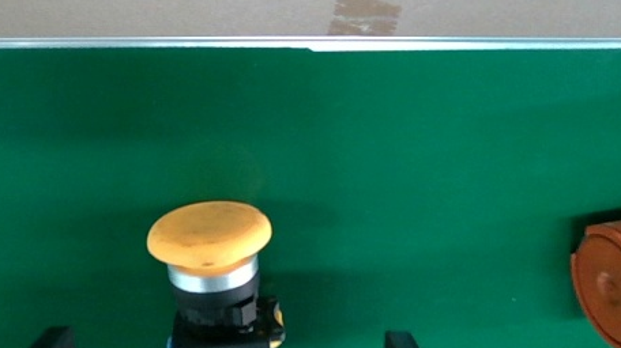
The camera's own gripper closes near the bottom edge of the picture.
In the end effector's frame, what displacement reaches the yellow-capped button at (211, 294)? Left: 0.6 centimeters, up: 2.0 centimeters, back: 0.9 centimeters.
